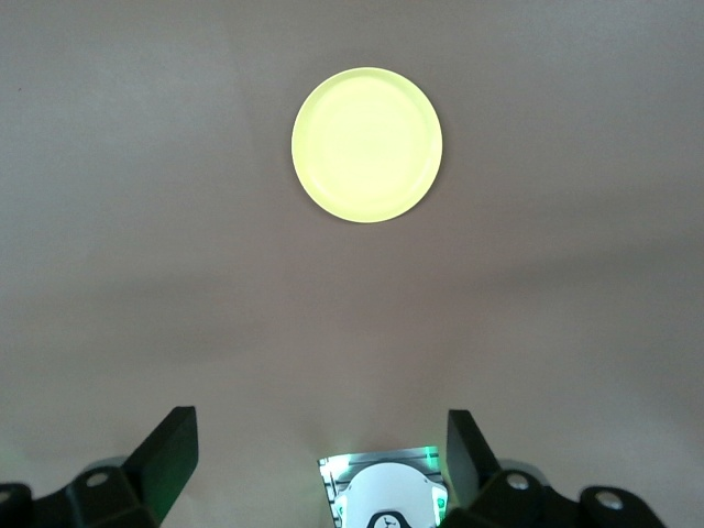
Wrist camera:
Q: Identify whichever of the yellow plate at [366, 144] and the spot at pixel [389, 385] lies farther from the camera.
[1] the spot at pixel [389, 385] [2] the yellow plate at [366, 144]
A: 1
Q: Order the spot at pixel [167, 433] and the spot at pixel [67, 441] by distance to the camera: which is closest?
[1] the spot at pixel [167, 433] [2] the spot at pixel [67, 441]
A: 1
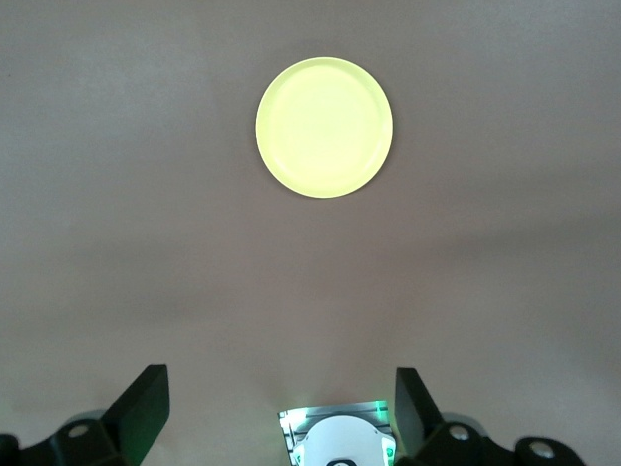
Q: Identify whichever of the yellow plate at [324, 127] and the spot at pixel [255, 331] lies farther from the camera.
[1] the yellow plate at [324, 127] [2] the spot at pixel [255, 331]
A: 2
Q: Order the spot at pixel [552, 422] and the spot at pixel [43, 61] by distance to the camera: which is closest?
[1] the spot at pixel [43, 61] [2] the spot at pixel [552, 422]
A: 1
